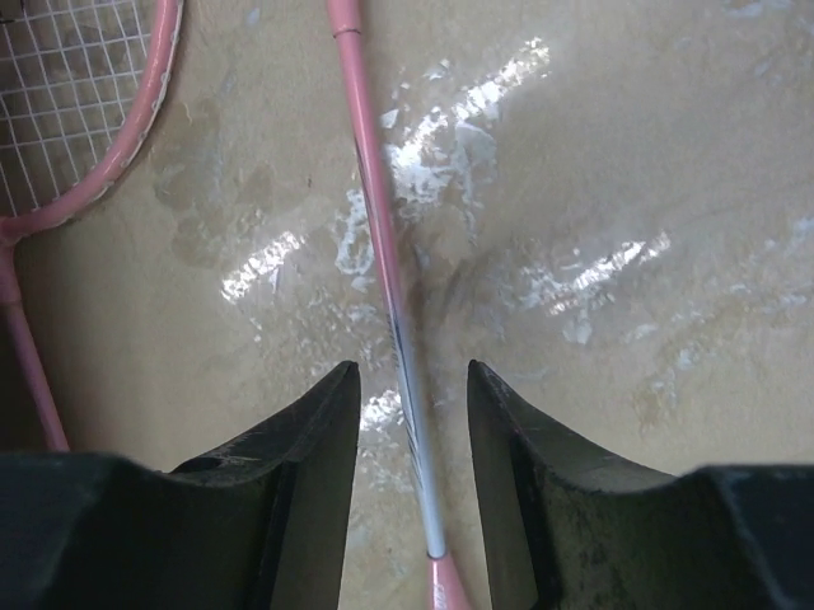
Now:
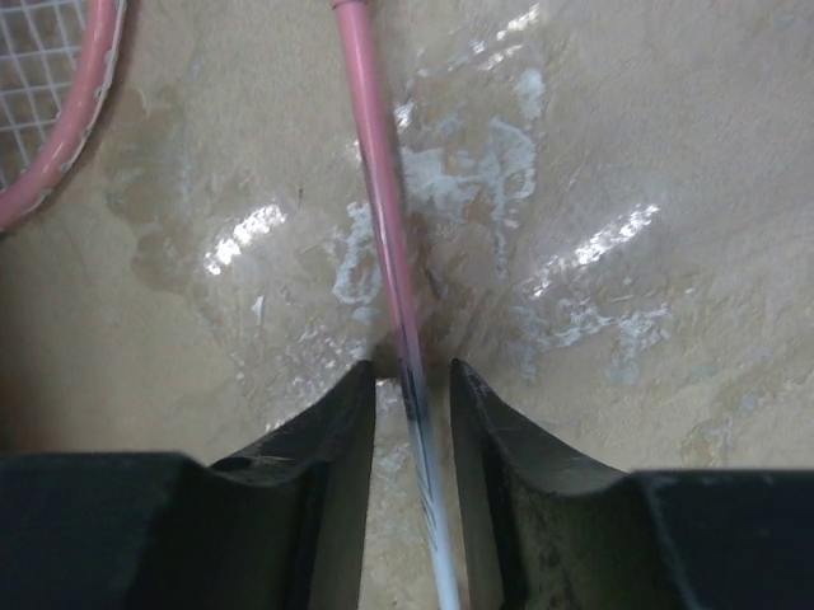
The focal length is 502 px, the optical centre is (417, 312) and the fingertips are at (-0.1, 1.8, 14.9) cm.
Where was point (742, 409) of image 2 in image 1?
[681, 363]
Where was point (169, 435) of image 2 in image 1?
[197, 392]
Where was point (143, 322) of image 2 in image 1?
[179, 293]
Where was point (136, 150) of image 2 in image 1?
[180, 150]
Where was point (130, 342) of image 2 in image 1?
[167, 310]
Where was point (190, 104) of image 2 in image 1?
[223, 114]
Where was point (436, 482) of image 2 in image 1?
[423, 432]
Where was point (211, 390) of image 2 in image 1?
[234, 352]
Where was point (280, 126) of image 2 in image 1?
[293, 129]
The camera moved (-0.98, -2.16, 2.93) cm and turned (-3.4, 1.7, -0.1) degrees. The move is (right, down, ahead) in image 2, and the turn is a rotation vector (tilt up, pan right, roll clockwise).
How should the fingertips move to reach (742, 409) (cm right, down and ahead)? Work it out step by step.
Same point in image 1: (681, 363)
Lens distortion: small
With the camera's turn undone = (681, 363) rotated by (3.4, -1.7, 0.1) degrees = (661, 333)
Disparity in x = 661 - 742 = -81 px
Pixels from centre = 661 - 417 = 244 px
Depth = (focal length * move right - pixels from centre * move ahead) / disparity = (502 * (-0.98) - 244 * 2.93) / (-81) = (-491.96 - 714.92) / (-81) = -1206.88 / (-81) = 14.9 cm
Right of the camera ≈ 9.8 cm
Down from the camera ≈ 2.9 cm
From the fingertips = (right, down, depth) - fingertips = (9.8, 2.9, 14.9) - (-0.1, 1.8, 14.9) = (9.9, 1.1, 0.0) cm
Between the fingers? no
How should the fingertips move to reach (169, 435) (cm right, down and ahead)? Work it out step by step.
Same point in image 1: (197, 392)
Lens distortion: small
With the camera's turn undone = (197, 392) rotated by (3.4, -1.7, 0.1) degrees = (181, 362)
Disparity in y = 362 - 435 = -73 px
Pixels from centre = 362 - 312 = 50 px
Depth = (focal length * move down - pixels from centre * move ahead) / disparity = (502 * (-2.16) - 50 * 2.93) / (-73) = (-1084.32 - 146.5) / (-73) = -1230.82 / (-73) = 16.9 cm
Right of the camera = (x - centre x) * depth / focal length = (169 - 417) * 16.9 / 502 = -8.3 cm
Down from the camera = (y - centre y) * depth / focal length = (435 - 312) * 16.9 / 502 = 4.1 cm
From the fingertips = (right, down, depth) - fingertips = (-8.3, 4.1, 16.9) - (-0.1, 1.8, 14.9) = (-8.2, 2.3, 2.0) cm
Between the fingers? no
